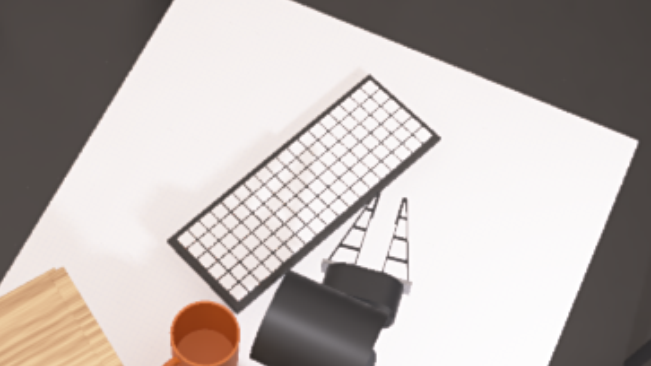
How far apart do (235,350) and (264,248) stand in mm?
181

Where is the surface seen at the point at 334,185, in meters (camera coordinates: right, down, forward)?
(0.011, 0.004, 1.378)

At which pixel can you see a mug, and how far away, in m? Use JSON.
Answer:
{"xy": [201, 343], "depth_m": 1.278}

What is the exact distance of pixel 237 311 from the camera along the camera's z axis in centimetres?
129.2

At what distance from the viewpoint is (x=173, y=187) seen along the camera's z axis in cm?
137.3

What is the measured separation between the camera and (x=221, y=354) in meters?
1.275

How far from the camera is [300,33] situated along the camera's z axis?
1.497m

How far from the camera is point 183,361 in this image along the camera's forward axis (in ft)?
3.856

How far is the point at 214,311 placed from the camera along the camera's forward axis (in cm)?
122.6

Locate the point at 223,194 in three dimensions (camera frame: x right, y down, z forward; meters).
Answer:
(-0.129, 0.014, 1.360)

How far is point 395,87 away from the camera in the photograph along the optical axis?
1473mm

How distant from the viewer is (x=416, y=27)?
8.058ft

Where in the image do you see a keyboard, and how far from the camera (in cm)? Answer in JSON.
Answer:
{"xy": [302, 192], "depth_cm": 136.9}
